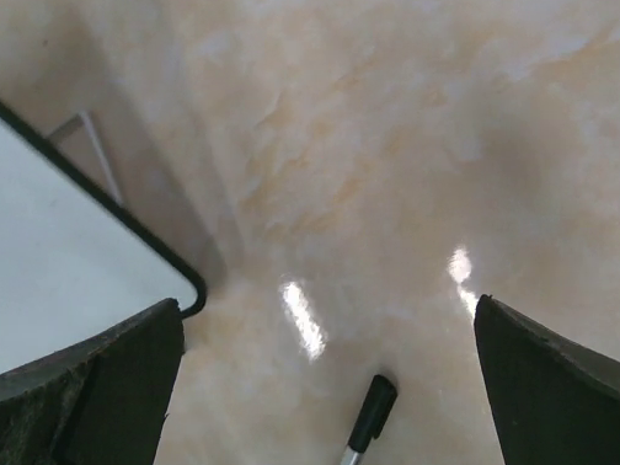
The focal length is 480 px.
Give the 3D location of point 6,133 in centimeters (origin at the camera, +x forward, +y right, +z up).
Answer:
(20.6, -12.4, 4.1)

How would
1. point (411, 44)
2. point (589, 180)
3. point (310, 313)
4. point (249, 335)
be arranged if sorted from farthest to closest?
point (249, 335) → point (310, 313) → point (411, 44) → point (589, 180)

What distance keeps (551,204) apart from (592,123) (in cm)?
3.7

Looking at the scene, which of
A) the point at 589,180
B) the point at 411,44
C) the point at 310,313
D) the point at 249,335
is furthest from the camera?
the point at 249,335

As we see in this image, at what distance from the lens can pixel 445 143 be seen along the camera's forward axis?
0.219 metres

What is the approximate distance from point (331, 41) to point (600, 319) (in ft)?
0.588

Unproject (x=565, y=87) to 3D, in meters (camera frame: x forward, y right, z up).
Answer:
(0.194, 0.106, 0.060)

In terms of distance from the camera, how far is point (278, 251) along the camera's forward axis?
26.8 centimetres

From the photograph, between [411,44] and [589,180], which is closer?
[589,180]

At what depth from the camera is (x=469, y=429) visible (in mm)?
230

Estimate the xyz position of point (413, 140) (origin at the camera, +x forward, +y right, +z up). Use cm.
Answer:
(22.6, 4.9, 4.3)

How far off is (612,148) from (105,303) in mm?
260

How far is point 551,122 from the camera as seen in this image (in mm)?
197

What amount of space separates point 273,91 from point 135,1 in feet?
0.361

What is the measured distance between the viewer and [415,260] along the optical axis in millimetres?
233

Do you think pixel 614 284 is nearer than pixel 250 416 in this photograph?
Yes

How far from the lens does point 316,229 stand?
0.255 m

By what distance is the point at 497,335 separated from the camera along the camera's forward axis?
12.6 cm

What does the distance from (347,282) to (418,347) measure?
1.93 inches

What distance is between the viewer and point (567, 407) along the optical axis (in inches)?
3.36

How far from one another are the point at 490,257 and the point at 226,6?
0.190 m

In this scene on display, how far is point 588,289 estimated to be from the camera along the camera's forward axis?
0.198 meters

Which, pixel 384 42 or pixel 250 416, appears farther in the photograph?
pixel 250 416
